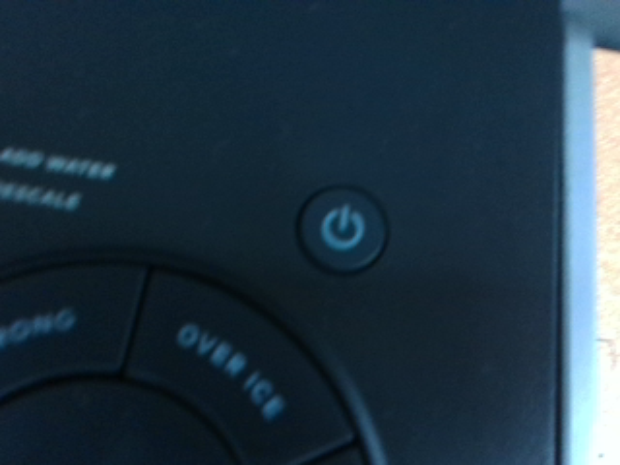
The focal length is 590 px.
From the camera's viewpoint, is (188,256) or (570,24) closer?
(188,256)

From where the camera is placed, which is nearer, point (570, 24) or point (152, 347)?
point (152, 347)

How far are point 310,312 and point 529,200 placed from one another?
1.40 inches

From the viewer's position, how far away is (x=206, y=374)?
0.233 ft

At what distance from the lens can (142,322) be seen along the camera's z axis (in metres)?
0.07

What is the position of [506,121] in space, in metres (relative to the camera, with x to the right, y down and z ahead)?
(0.028, -0.016, 0.088)

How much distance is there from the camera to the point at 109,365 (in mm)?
70

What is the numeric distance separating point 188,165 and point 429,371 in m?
0.04

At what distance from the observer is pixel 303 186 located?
0.08 m

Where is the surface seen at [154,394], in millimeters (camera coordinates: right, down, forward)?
(-19, 19, 70)

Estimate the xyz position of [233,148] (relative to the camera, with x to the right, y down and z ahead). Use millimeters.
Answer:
(-12, -12, 82)

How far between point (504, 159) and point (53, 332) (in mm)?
64

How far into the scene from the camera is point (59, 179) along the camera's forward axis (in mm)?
78

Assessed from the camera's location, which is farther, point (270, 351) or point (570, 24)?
point (570, 24)

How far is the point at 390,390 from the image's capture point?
0.243ft

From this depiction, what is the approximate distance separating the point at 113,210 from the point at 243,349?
0.99 inches

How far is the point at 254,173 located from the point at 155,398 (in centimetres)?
3.1

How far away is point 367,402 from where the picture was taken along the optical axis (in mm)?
73

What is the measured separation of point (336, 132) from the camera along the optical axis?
0.08 m

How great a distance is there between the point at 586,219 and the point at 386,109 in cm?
3.3

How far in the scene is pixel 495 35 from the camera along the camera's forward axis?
9.3 cm
